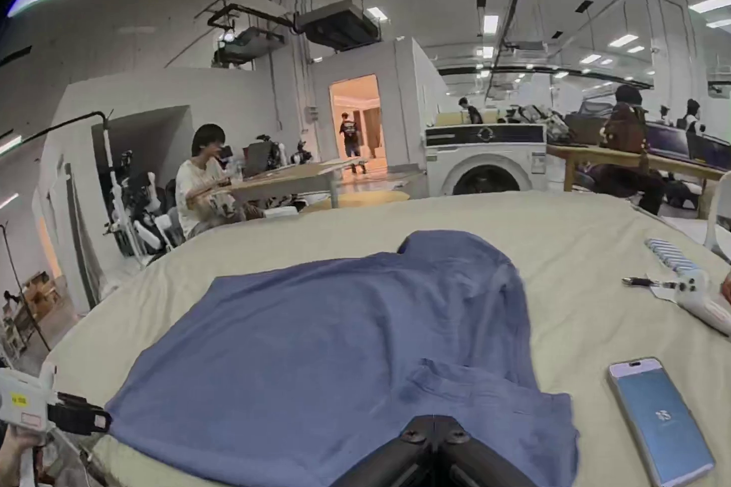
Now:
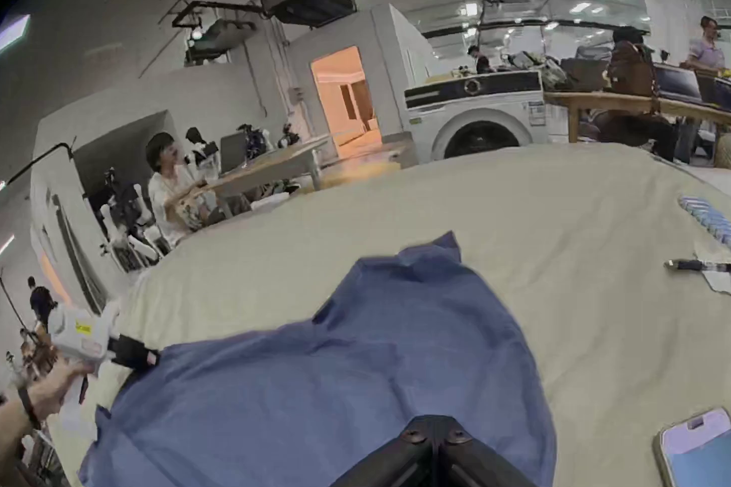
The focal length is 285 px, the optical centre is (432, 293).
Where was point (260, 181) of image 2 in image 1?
[283, 191]
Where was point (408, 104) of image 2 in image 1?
[428, 142]
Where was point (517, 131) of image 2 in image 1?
[519, 177]
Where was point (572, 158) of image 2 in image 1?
[563, 203]
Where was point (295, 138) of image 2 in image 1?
[308, 156]
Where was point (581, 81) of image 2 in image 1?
[580, 135]
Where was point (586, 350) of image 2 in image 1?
[559, 324]
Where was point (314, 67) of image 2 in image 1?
[333, 90]
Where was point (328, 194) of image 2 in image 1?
[347, 212]
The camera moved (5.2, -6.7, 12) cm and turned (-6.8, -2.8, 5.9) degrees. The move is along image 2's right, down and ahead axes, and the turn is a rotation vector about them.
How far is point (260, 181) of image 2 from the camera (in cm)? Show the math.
Match in image 1: (283, 191)
Lens distortion: too large to triangulate
Estimated depth ≈ 110.0 cm
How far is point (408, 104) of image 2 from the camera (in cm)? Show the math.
Match in image 1: (428, 142)
Lens distortion: too large to triangulate
Estimated depth ≈ 102.7 cm
